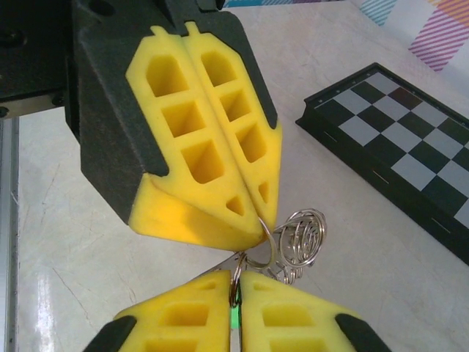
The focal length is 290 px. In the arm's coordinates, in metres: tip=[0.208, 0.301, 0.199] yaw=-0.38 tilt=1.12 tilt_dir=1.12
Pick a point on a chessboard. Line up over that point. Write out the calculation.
Chessboard: at (404, 141)
Going straight down, the gripper lands: below the image
Gap right in the image ≈ 0.241 m
Gap up in the image ≈ 0.230 m
Image right, in the arm's axes = (cos(yaw), sin(yaw)) = (cos(-0.38), sin(-0.38)) = (0.929, -0.371)
Image up, in the arm's axes = (-sin(yaw), cos(yaw)) = (0.371, 0.929)
Move = gap right * image right + gap up * image up = 0.241 * (0.929, -0.371) + 0.230 * (0.371, 0.929) = (0.309, 0.124) m
New position = tip + move = (0.208, 0.301) + (0.309, 0.124) = (0.517, 0.425) m
Distance to move = sqrt(0.309^2 + 0.124^2) = 0.333 m
Lined up before moving (within 0.02 m)? 0.333 >= 0.02, so no
